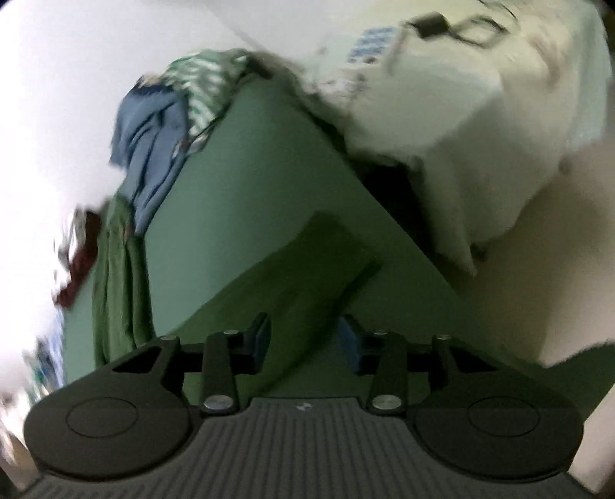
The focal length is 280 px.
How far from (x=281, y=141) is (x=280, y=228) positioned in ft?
0.34

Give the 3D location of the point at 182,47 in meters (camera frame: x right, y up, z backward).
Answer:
(-0.279, 0.467, -0.480)

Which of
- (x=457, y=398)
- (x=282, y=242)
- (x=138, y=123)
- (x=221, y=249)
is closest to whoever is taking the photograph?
(x=457, y=398)

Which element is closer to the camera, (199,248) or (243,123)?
(199,248)

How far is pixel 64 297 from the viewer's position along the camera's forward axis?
548 mm

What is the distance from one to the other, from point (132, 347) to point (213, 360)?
10.78 inches

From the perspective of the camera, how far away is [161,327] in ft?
0.89

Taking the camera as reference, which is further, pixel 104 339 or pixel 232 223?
pixel 104 339

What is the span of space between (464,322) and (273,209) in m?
0.17

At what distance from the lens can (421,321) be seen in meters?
0.14

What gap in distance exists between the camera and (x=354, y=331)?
0.10 m

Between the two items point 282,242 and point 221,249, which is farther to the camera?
point 221,249

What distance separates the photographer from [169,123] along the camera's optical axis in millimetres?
391

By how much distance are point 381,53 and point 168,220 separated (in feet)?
1.44

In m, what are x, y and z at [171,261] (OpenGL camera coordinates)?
(-0.156, -0.011, -0.307)

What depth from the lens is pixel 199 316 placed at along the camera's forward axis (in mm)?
233

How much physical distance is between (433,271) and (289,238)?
109 mm

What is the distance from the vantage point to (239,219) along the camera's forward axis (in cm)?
26.0

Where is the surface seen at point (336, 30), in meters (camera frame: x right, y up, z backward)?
(0.080, 0.555, -0.554)

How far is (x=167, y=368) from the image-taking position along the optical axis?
0.07 metres

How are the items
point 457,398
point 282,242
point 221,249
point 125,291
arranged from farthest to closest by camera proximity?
point 125,291 → point 221,249 → point 282,242 → point 457,398

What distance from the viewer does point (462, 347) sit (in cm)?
7.7

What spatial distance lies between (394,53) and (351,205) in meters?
0.41
